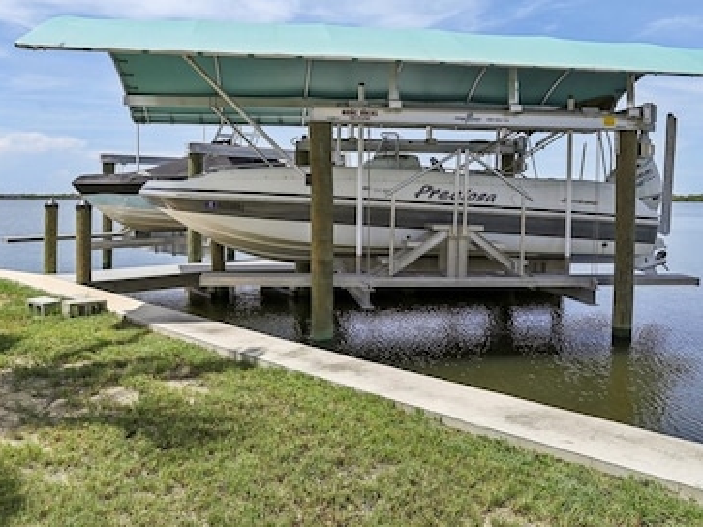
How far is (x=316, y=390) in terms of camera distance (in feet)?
17.1

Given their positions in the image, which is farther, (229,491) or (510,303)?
(510,303)

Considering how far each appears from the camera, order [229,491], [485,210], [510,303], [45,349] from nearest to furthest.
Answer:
1. [229,491]
2. [45,349]
3. [485,210]
4. [510,303]

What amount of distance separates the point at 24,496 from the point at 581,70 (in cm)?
811

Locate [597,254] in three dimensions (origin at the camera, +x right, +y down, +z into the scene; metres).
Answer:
(4.15, -0.16, 10.65)

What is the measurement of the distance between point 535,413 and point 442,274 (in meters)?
4.75

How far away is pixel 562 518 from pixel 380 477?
1.00m

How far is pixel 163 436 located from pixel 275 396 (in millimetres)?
1063

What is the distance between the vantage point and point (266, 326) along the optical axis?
34.2 ft

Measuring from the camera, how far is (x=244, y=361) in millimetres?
6214

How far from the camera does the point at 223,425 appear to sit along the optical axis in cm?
447

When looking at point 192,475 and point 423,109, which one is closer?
point 192,475

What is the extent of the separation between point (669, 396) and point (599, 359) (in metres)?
1.60

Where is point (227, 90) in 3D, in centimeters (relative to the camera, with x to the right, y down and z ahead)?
(-193, -271, 979)

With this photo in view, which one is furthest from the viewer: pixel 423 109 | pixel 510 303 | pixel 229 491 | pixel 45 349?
pixel 510 303

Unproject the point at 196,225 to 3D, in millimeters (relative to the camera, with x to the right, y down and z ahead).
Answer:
(-2409, -603, 9931)

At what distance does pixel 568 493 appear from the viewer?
11.7 ft

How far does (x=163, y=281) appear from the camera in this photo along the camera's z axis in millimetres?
12536

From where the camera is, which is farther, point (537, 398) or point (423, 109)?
point (423, 109)

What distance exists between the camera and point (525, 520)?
3.31 meters

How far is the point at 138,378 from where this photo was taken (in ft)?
18.2

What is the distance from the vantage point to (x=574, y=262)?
1078cm

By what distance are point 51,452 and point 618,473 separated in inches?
134
